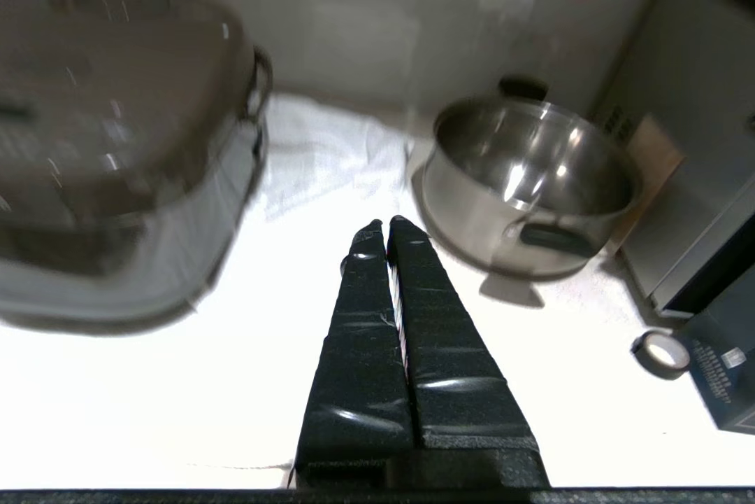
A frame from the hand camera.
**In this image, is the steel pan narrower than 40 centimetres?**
Yes

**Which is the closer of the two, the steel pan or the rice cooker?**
The rice cooker

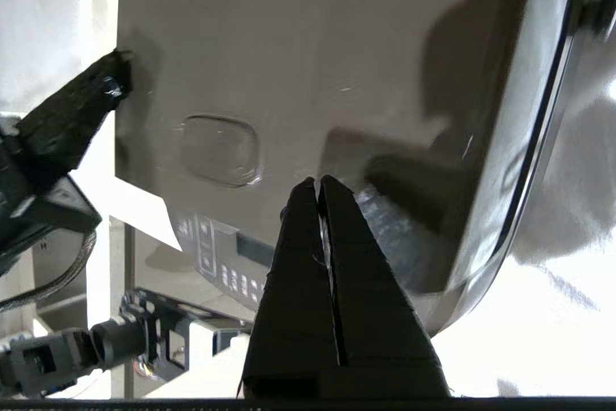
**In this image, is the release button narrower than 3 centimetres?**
No

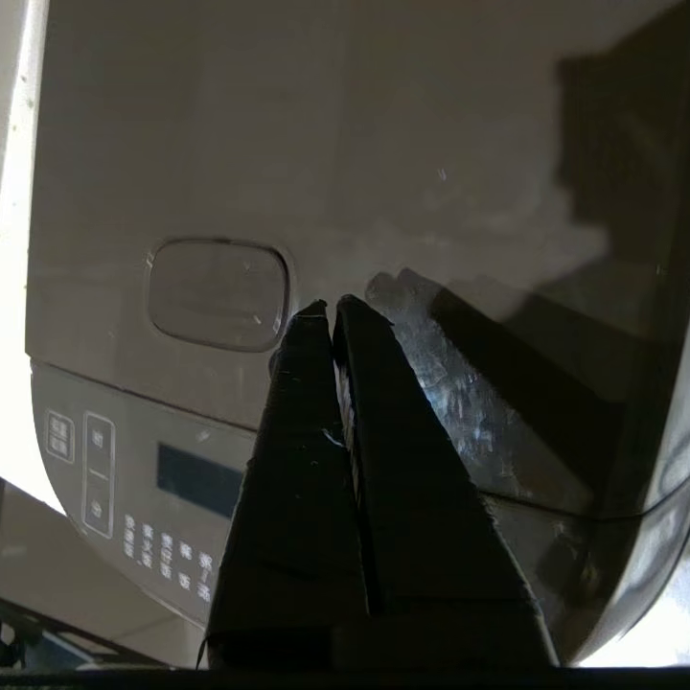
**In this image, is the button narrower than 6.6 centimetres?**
Yes

